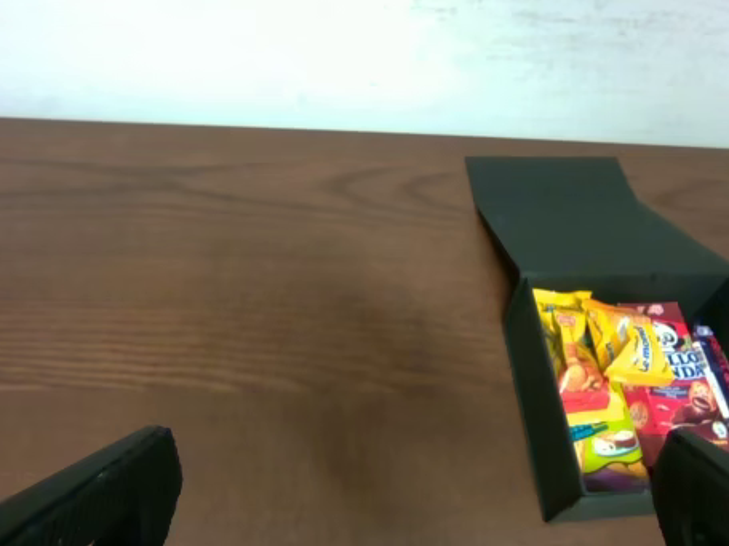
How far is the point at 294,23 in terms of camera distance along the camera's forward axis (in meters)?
0.59

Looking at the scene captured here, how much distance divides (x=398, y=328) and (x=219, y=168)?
294 mm

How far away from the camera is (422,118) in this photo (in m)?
0.68

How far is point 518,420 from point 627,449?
0.09 m

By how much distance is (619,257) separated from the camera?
1.493ft

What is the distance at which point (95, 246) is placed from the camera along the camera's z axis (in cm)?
55.0

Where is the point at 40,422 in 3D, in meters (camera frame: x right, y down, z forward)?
(-0.260, 0.121, 0.441)

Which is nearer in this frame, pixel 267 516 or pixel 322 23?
pixel 267 516

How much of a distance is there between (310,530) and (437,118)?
507 millimetres

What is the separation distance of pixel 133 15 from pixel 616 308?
1.943 feet

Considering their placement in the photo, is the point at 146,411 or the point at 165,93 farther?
the point at 165,93

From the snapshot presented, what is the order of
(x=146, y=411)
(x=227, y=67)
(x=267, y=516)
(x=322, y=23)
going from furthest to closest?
(x=227, y=67) → (x=322, y=23) → (x=146, y=411) → (x=267, y=516)

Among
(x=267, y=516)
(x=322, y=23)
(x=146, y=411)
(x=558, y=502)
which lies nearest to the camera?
(x=558, y=502)

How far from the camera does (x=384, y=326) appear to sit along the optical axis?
494 mm

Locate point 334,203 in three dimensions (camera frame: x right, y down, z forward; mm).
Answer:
(-32, -78, 588)

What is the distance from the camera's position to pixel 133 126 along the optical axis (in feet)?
2.18

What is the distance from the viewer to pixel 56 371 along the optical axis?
18.42 inches

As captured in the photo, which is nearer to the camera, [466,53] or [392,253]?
[392,253]

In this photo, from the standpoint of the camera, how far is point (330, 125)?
0.69 metres

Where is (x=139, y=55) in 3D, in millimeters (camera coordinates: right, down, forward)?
(-261, -256, 630)

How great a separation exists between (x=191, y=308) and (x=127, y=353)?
0.07 m

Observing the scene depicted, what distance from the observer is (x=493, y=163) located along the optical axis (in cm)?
63.1

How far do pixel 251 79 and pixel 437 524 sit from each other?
1.754 feet
